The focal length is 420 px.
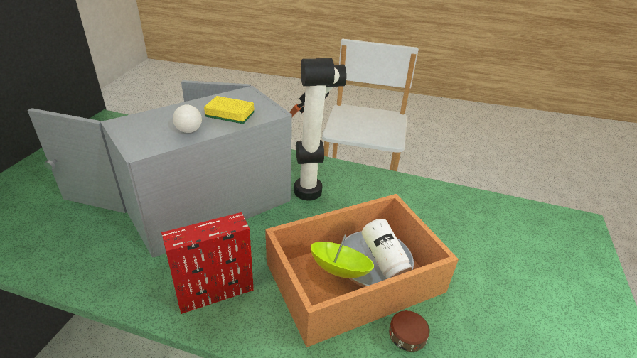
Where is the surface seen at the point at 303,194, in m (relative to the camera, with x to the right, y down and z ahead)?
(-0.045, 0.049, 1.279)

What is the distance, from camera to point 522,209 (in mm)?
1316

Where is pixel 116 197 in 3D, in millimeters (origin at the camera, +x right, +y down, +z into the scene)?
(-567, 51, 1171)

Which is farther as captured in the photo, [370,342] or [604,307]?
[604,307]

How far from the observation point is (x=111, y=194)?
117.0 cm

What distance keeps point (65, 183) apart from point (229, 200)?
48.7 centimetres

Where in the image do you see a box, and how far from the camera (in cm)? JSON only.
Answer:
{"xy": [210, 261], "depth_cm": 89.2}

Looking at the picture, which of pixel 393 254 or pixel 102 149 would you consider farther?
pixel 102 149

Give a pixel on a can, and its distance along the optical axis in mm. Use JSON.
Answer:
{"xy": [409, 331], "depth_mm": 902}

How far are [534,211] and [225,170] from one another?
3.135 ft

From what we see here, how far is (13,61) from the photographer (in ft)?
4.235

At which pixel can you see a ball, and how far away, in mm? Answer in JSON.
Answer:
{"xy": [187, 118], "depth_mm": 971}

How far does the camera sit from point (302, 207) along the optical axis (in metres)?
1.267

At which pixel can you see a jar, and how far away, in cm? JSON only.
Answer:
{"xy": [386, 248], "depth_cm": 100.1}

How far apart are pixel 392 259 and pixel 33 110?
97.9 centimetres

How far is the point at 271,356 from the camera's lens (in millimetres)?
877

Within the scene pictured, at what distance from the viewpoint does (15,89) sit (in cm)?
131.7

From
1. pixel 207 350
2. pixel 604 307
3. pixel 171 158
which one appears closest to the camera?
pixel 207 350

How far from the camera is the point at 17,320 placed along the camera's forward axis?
1512 millimetres

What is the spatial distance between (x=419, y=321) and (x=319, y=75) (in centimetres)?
61.5

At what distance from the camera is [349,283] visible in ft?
3.412
